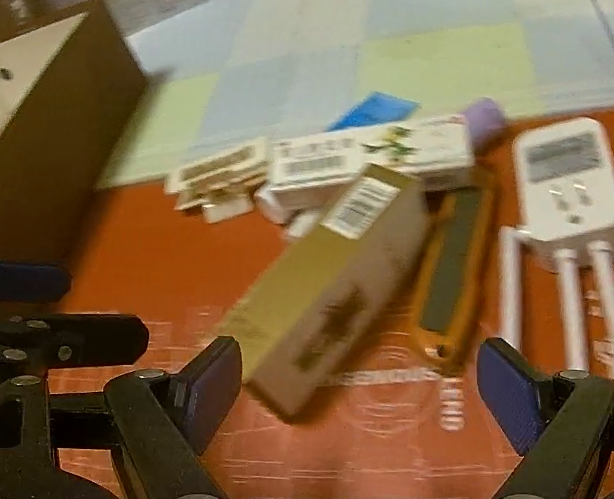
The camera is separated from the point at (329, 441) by 29 cm.
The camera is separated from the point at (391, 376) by 30 cm.
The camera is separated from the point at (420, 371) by 30 cm.
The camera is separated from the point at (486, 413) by 27 cm.
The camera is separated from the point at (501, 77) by 41 cm.
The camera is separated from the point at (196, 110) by 52 cm.
